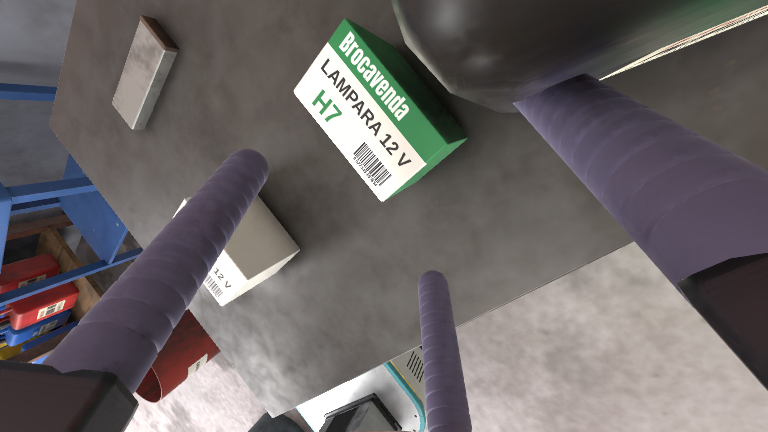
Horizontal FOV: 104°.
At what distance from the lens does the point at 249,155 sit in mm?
121

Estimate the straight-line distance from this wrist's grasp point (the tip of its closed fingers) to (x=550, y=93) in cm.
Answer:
7.6

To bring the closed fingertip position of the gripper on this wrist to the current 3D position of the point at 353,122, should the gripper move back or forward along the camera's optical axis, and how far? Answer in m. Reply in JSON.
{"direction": "forward", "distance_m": 0.060}

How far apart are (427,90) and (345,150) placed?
0.288 ft

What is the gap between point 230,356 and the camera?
477 millimetres

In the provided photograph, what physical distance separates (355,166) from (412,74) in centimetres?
9.0

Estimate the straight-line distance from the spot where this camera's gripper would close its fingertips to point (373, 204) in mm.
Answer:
163

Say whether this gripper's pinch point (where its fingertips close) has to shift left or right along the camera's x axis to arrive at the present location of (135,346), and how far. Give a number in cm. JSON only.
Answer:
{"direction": "left", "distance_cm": 5.8}

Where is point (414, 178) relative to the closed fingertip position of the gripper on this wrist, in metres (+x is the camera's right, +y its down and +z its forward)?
(0.016, -0.013, 0.083)

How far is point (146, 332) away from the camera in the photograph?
0.218ft

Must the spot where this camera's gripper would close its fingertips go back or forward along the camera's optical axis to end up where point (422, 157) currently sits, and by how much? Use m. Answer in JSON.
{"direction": "forward", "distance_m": 0.048}

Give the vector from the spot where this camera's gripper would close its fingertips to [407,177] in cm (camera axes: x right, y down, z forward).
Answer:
(0.9, -1.0, 5.6)

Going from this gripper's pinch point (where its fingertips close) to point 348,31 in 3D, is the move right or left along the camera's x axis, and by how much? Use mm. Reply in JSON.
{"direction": "left", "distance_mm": 28}

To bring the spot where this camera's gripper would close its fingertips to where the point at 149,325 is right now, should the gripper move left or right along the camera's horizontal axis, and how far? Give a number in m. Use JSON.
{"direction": "left", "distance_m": 0.058}

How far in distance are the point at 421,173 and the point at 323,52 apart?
10.4 cm

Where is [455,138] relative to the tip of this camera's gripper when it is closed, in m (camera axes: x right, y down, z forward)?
(0.041, -0.038, 0.064)

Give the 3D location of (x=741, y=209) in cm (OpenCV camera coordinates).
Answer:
(4.1, -0.1, 3.5)

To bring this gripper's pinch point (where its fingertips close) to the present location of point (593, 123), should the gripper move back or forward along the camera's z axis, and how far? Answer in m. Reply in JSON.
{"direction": "back", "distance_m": 0.081}

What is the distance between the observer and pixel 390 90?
185mm

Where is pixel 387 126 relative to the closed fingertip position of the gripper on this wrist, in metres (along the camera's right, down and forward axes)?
(-0.004, -0.042, 0.051)
